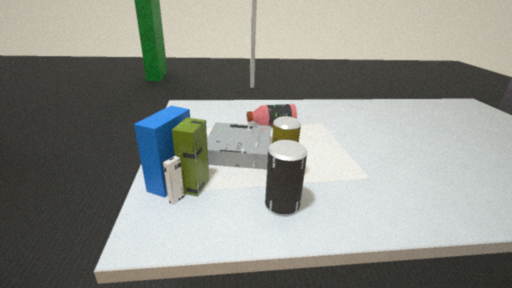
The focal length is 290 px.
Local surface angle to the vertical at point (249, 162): 0 deg
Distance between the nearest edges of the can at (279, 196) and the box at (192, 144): 12.7 centimetres
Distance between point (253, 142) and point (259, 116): 15.4 centimetres
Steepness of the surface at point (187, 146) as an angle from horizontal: 90 deg
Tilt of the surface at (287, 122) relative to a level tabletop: 2 deg
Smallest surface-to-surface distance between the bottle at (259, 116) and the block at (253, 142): 5.2 centimetres
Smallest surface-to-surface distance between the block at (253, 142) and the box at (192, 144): 5.1 centimetres
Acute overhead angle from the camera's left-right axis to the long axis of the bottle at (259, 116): 11 deg
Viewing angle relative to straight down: 62 deg
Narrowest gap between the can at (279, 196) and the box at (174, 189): 15.4 centimetres
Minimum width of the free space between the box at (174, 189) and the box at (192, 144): 0.5 centimetres
